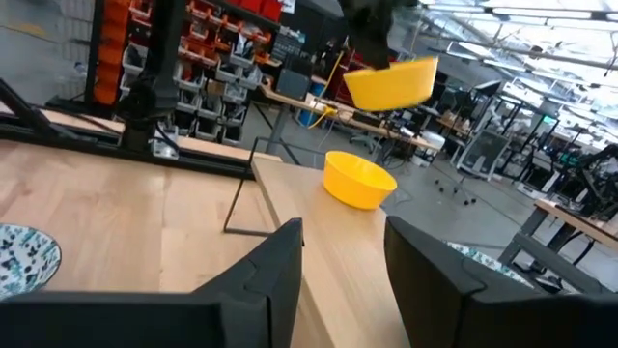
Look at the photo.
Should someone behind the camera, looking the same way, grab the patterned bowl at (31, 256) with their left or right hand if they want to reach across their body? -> right
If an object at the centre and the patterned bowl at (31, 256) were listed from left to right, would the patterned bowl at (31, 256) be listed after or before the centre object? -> before
